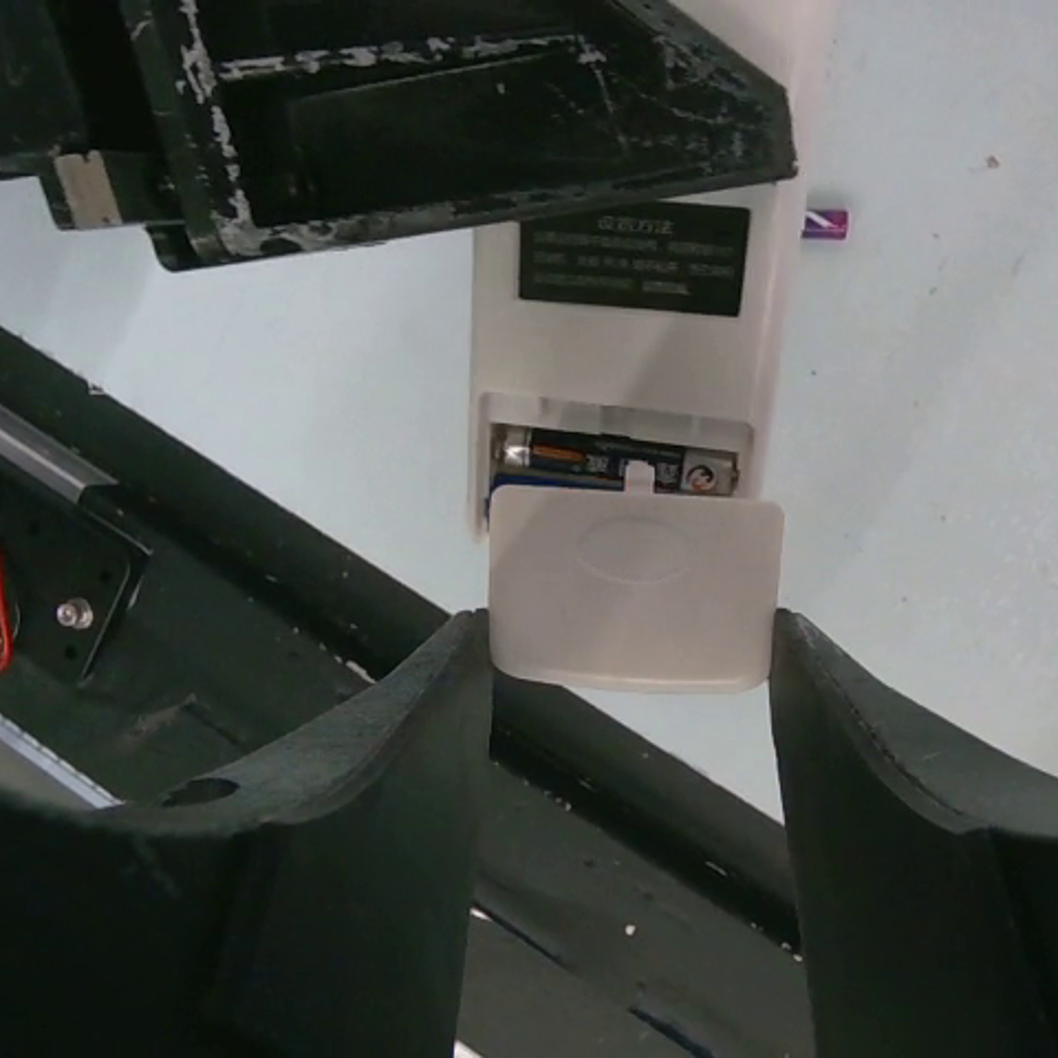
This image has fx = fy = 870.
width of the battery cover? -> 1.3 inches
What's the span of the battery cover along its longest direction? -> 1.8 inches
